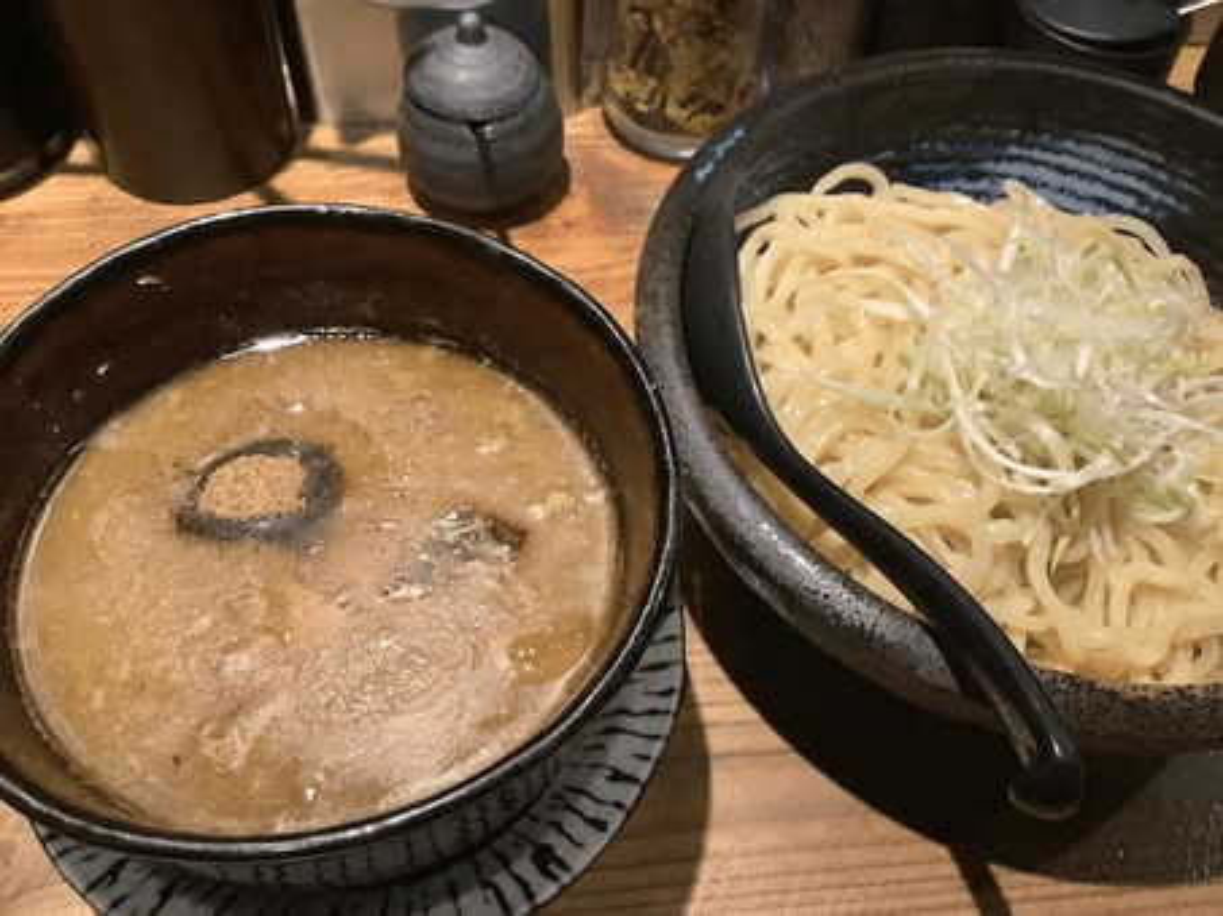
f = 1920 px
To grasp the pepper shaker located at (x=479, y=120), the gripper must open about 6.5 centimeters.
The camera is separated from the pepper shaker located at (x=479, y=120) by 78.0 centimeters.
